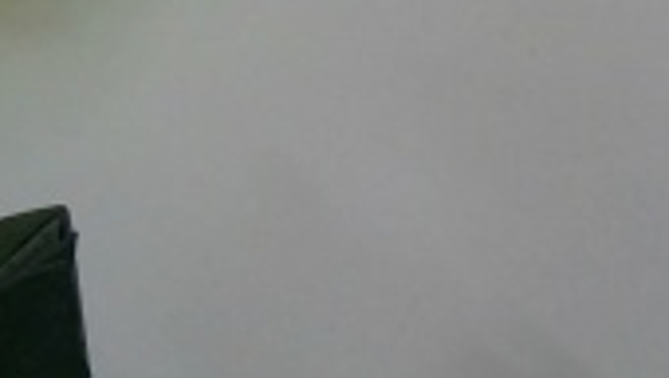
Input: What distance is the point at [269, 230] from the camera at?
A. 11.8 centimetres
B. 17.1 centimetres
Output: B. 17.1 centimetres
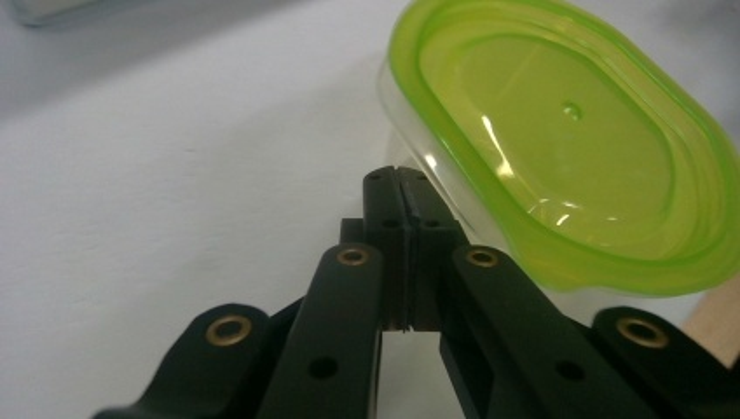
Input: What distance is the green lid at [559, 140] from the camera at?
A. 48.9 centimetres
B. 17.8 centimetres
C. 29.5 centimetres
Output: B. 17.8 centimetres
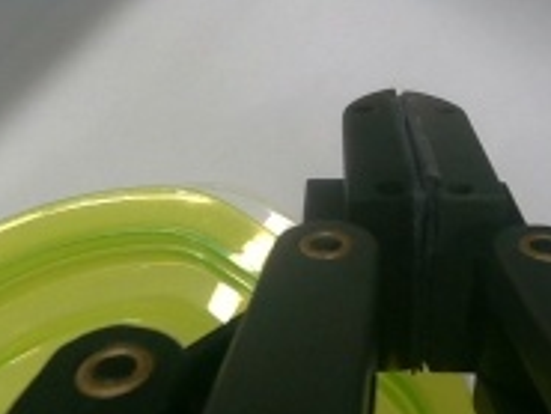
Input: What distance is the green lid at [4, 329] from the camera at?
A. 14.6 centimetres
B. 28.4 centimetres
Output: A. 14.6 centimetres
